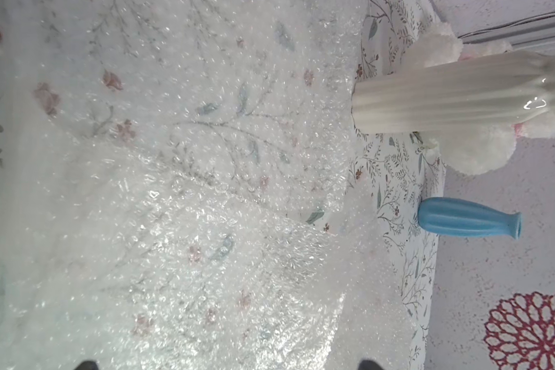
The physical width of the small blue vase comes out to five centimetres.
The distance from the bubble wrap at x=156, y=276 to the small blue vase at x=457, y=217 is fifty centimetres.
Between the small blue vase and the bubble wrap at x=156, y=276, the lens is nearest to the bubble wrap.
